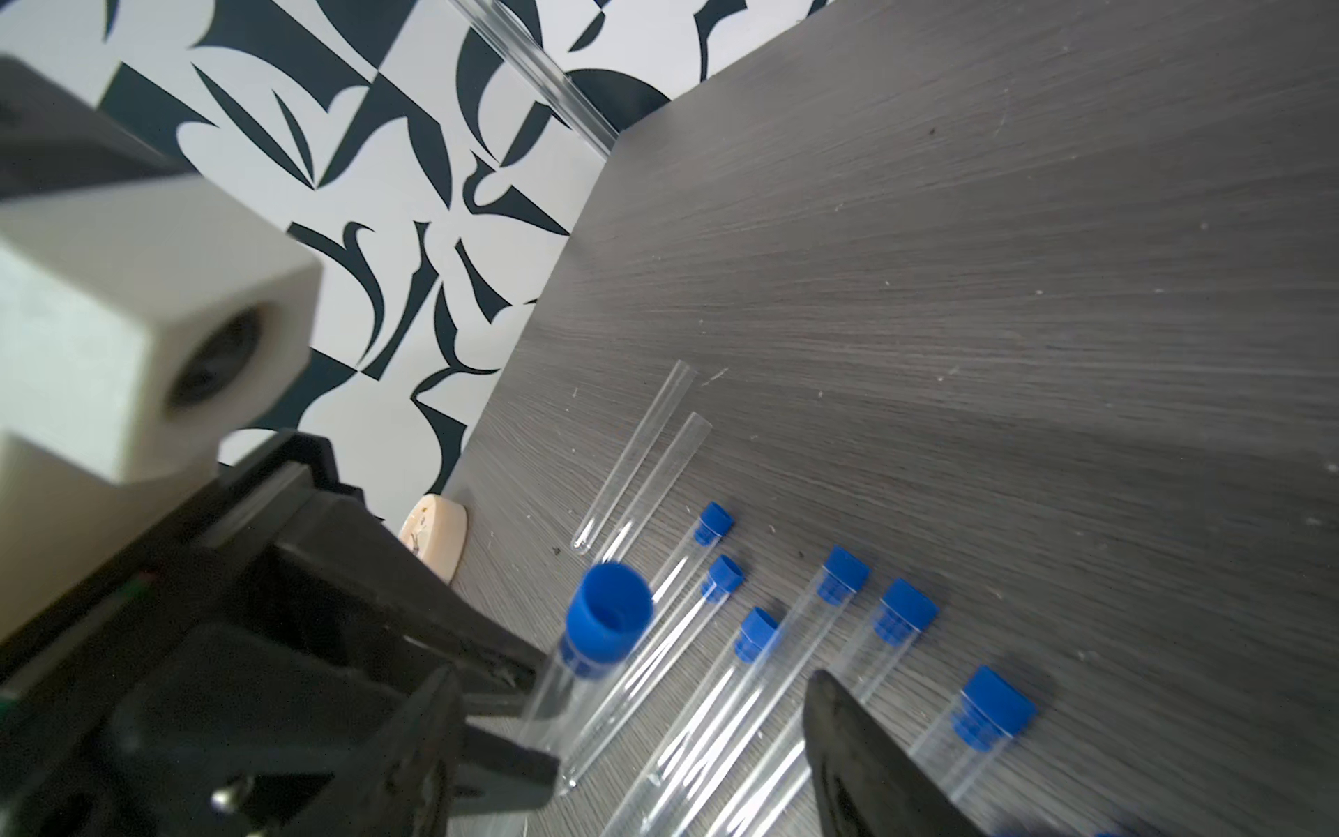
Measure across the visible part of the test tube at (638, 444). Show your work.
Real size ≈ 15.9 cm
Opposite edges: (574, 551), (688, 364)
Apparent size = √((688 - 574)² + (551 - 364)²) = 219 px
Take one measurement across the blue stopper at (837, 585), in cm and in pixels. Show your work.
Real size ≈ 2.1 cm
Opposite edges: (828, 602), (853, 556)
Apparent size = √((853 - 828)² + (602 - 556)²) = 52 px
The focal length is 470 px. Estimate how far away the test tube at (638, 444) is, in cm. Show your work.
Depth = focal length · real size / apparent size = 470 · 15.9 / 219 = 34.1 cm
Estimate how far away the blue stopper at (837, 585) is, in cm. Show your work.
Depth = focal length · real size / apparent size = 470 · 2.1 / 52 = 19.0 cm
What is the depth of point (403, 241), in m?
0.635
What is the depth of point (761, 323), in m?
0.310
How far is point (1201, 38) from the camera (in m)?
0.182
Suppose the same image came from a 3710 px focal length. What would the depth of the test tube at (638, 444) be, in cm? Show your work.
Depth = focal length · real size / apparent size = 3710 · 15.9 / 219 = 269.4 cm
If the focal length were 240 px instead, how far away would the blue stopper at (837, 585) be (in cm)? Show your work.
Depth = focal length · real size / apparent size = 240 · 2.1 / 52 = 9.7 cm
